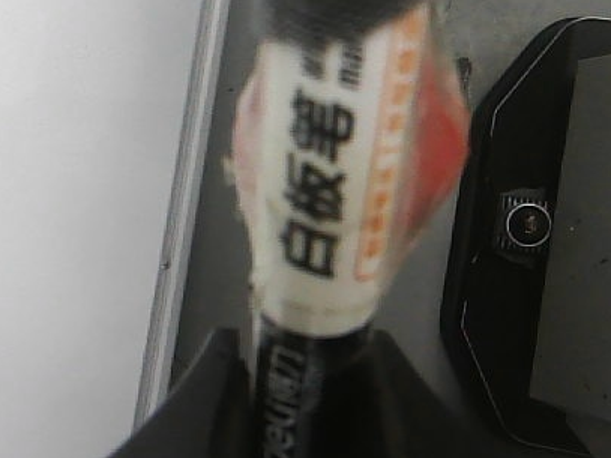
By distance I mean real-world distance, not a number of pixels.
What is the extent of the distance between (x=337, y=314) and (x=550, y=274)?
2.533 feet

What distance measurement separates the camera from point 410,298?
1.035m

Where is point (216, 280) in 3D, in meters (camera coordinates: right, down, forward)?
(-0.126, 0.073, 1.047)

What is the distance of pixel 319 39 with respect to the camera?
0.225 ft

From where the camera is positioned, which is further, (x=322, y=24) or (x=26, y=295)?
(x=26, y=295)

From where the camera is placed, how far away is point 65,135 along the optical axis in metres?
0.313

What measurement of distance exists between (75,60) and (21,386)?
140 millimetres

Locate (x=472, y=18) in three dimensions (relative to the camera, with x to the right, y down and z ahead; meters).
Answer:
(0.231, -0.292, 1.022)

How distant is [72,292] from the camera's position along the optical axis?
0.327m

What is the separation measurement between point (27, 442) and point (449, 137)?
0.288 meters

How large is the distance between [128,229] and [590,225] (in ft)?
1.749

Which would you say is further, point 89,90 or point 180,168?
point 180,168

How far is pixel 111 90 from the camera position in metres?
0.329

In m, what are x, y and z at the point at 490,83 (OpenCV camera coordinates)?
(0.255, -0.202, 1.018)

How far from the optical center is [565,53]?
88.9cm

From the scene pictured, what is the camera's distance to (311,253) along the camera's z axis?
8.3 centimetres

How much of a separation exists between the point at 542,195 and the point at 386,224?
2.662ft

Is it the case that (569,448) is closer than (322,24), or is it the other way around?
(322,24)

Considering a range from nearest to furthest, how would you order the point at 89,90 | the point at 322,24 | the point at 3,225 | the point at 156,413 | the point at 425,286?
the point at 322,24
the point at 156,413
the point at 3,225
the point at 89,90
the point at 425,286

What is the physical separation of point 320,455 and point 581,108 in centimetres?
76.8

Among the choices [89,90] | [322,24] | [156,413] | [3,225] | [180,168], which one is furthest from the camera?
[180,168]

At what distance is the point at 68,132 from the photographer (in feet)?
1.032

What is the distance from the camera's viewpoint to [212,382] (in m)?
0.102
